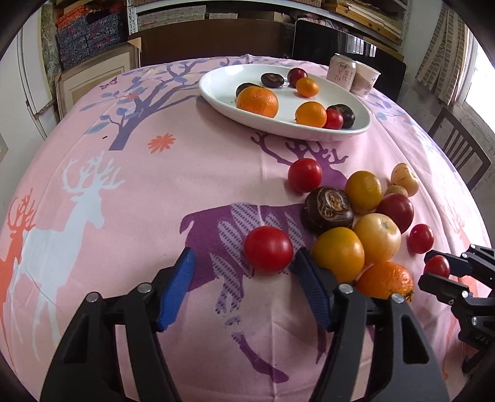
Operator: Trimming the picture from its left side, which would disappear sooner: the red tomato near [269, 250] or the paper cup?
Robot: The red tomato.
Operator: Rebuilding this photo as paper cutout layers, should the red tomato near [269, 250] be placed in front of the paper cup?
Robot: Yes.
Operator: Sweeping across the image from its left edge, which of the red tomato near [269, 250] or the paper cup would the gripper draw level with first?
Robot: The red tomato.
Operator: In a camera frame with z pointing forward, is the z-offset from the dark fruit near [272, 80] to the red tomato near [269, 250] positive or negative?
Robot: Negative.
